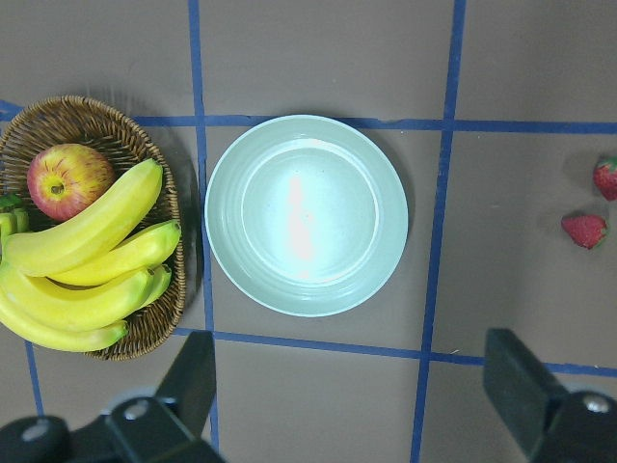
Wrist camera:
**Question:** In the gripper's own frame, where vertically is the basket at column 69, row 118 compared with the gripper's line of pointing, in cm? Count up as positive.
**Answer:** +8.8

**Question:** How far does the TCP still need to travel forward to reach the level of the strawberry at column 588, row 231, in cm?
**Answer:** 23.9

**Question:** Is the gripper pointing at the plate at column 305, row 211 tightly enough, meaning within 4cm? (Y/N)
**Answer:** Y

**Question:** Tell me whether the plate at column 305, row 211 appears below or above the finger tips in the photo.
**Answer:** above

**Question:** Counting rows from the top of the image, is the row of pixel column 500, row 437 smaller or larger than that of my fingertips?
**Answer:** larger

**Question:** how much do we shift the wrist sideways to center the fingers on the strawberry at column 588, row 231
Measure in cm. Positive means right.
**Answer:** +22.0

